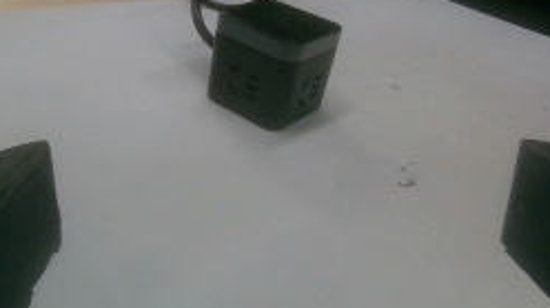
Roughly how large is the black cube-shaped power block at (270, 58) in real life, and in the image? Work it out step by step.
True span ~ 7.8 cm
Edge pixels: (255, 123), (284, 5)
Apparent span = sqrt((284 - 255)**2 + (123 - 5)**2) = 122 px
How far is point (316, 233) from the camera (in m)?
0.22
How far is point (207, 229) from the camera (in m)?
0.21
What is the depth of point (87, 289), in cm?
17.3
